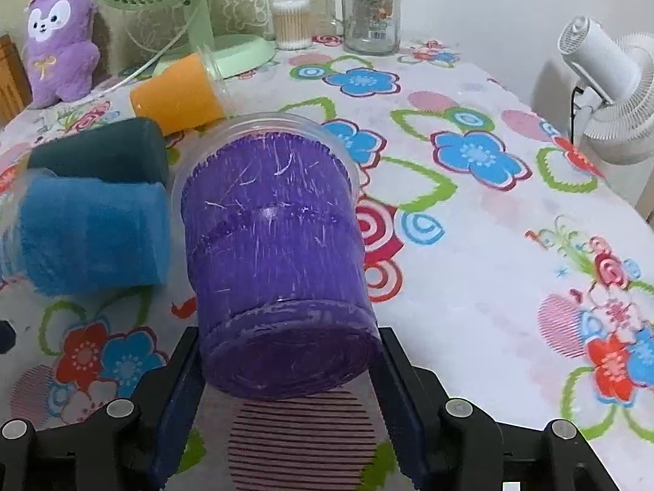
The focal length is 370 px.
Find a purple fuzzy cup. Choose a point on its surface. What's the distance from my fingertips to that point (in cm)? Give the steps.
Where the fingertips would meet: at (291, 344), depth ≈ 12.9 cm
Purple fuzzy cup: at (279, 263), depth ≈ 9.6 cm
Forward = object depth - fingertip depth = 9.6 - 12.9 = -3.3 cm
Right of the fingertips ≈ -0.3 cm
Down from the fingertips ≈ -3.1 cm
Total distance = √(forward² + right² + down²) = √((-3.3)² + (-0.3)² + (-3.1)²) = 4.5 cm
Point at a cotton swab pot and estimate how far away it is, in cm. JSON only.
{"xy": [292, 22], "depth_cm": 46.3}
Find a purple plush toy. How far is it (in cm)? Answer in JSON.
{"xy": [59, 40], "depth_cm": 41.3}
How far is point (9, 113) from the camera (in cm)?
51.2
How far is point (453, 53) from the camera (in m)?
0.455
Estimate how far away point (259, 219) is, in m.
0.104
